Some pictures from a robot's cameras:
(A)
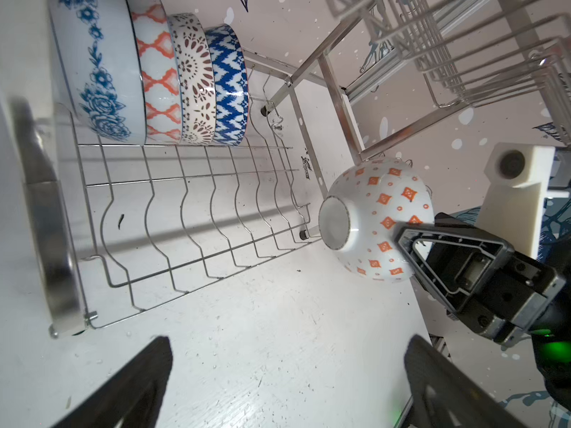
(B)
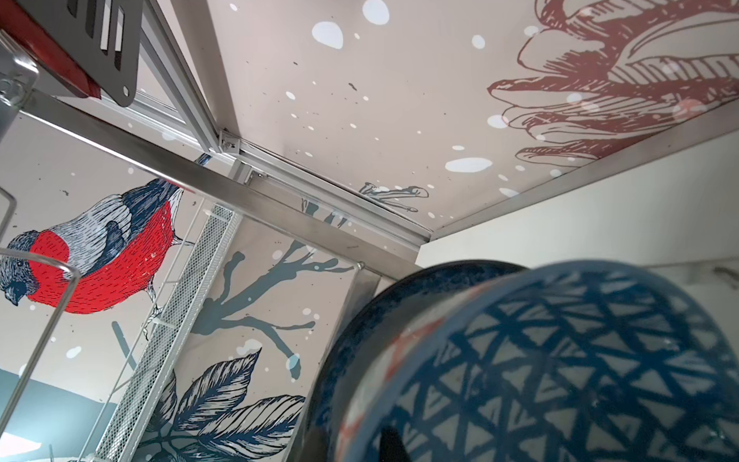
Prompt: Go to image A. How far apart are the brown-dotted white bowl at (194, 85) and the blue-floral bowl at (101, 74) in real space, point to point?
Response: around 63 millimetres

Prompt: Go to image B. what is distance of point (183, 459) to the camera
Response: around 571 millimetres

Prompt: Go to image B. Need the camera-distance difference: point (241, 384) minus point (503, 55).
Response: around 333 millimetres

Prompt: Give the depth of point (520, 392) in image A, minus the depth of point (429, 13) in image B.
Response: 304 millimetres

